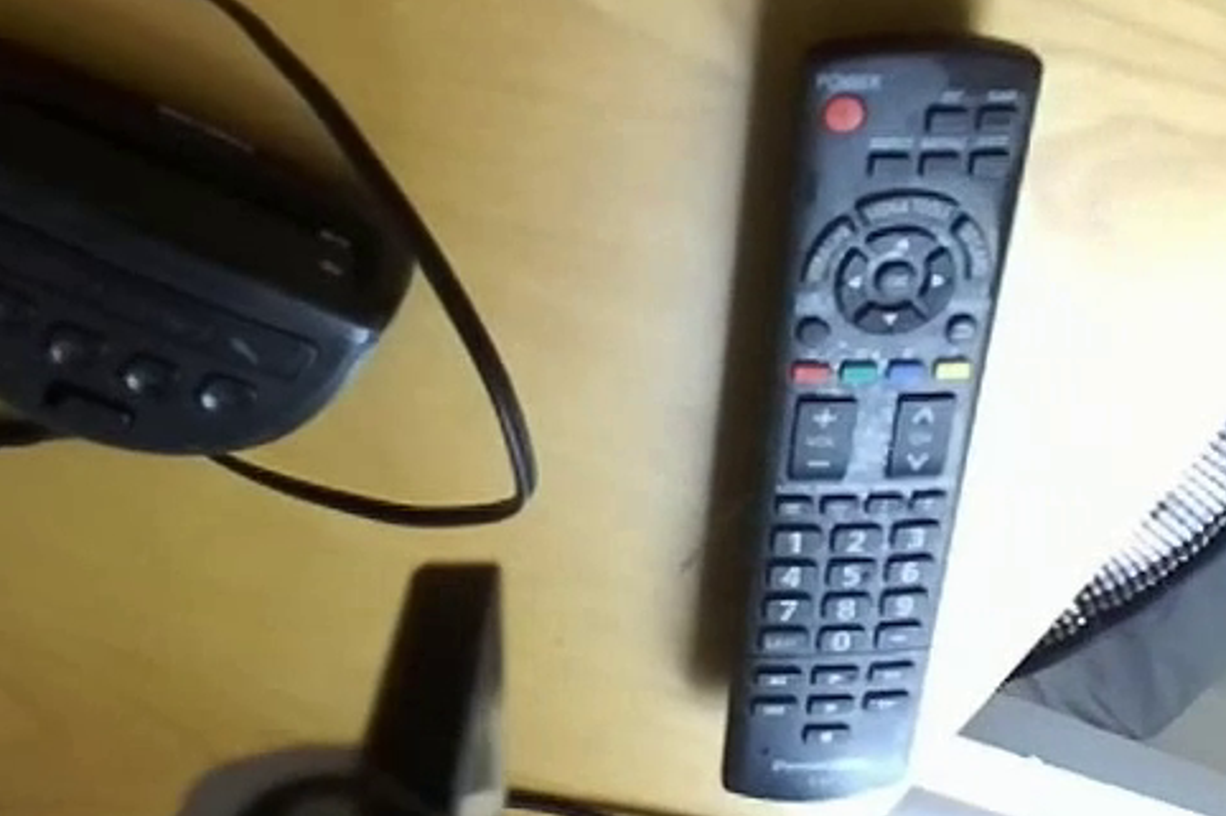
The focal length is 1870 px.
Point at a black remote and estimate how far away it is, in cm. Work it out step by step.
Position in the image: (881, 527)
Endpoints: (774, 404), (970, 437)
Apparent size = sqrt((970 - 774)**2 + (437 - 404)**2) = 199 px
True size ~ 4.6 cm
Distance = focal length * true size / apparent size = 1870 * 4.6 / 199 = 43.2 cm
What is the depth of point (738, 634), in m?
0.457
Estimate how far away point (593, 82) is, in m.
0.387
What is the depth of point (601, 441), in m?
0.439
